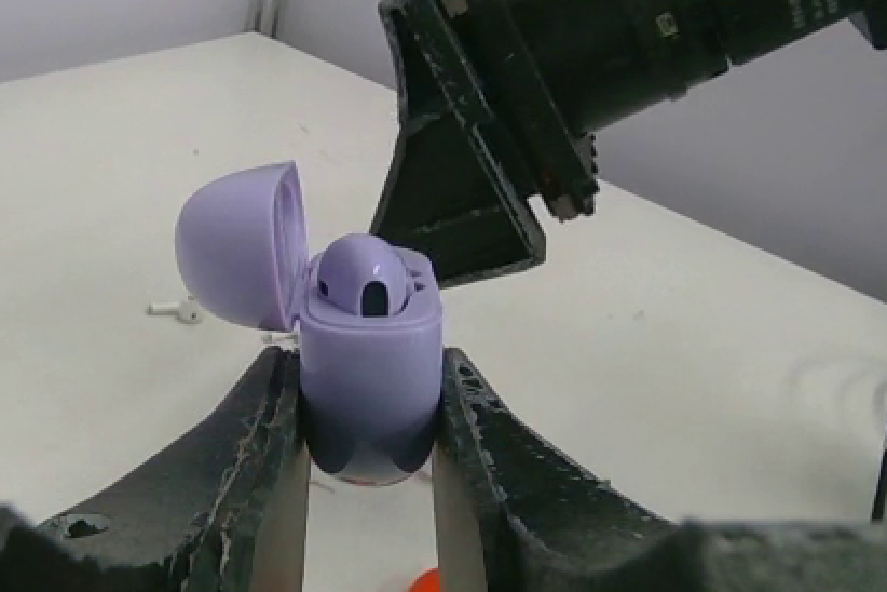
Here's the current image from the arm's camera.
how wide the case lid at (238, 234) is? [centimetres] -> 1.9 cm or so.
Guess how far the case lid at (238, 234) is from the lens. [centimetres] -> The depth is 11.5 cm.
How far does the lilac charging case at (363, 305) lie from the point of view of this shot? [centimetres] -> Roughly 11.5 cm from the viewpoint.
